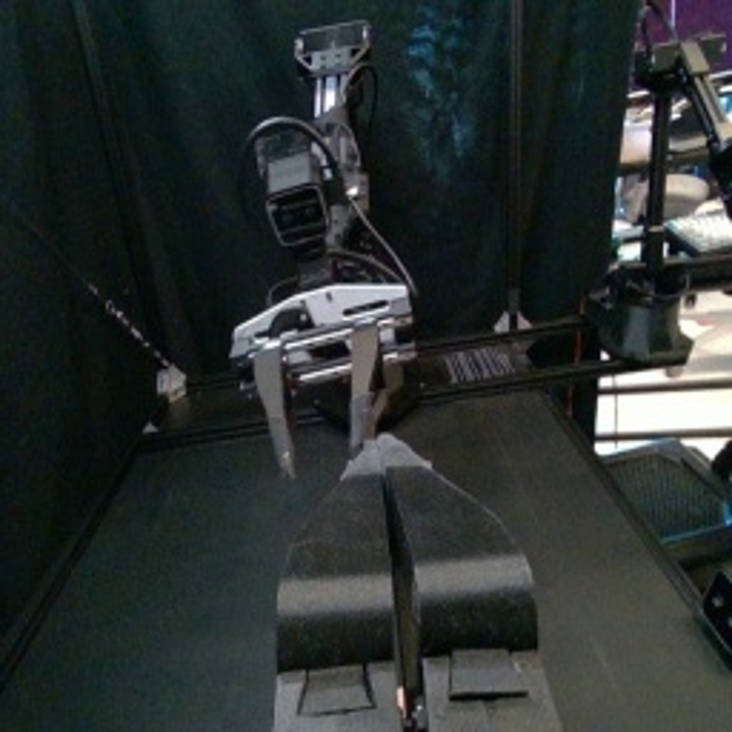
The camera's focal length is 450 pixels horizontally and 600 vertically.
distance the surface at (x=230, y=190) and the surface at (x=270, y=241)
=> 11.4cm.
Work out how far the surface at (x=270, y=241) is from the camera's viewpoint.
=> 97.2cm.
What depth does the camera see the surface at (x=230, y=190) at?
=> 94.5cm.
